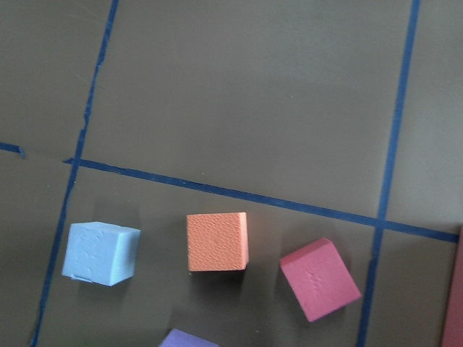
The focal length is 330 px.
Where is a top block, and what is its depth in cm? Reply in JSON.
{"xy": [218, 235], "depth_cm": 36.0}
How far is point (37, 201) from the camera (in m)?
0.455
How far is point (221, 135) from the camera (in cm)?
43.2
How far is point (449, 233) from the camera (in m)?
0.386
